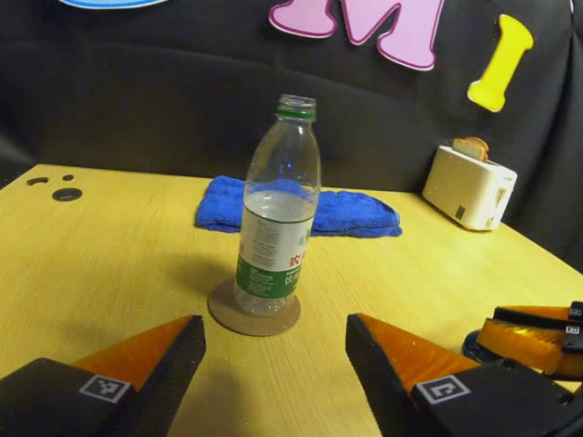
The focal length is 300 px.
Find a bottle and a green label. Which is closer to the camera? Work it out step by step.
Bottle: pixel (283, 168), depth ≈ 18.8 cm
Green label: pixel (266, 284), depth ≈ 21.6 cm
Compare the depths: 18.8 < 21.6
Closer to the camera: bottle
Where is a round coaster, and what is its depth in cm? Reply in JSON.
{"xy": [258, 326], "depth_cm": 23.5}
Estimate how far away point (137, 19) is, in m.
0.43
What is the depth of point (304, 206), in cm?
19.4
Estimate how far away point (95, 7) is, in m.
0.39
